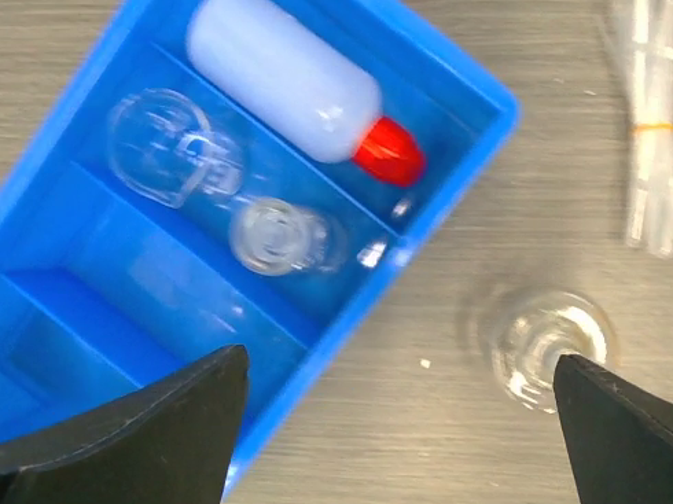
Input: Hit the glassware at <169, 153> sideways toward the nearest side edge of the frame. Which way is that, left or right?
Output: left
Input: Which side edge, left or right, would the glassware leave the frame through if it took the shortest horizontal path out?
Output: left
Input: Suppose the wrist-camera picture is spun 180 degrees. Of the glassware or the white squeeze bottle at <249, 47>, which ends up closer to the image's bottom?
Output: the white squeeze bottle
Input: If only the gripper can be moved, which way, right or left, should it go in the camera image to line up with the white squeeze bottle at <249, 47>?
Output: left
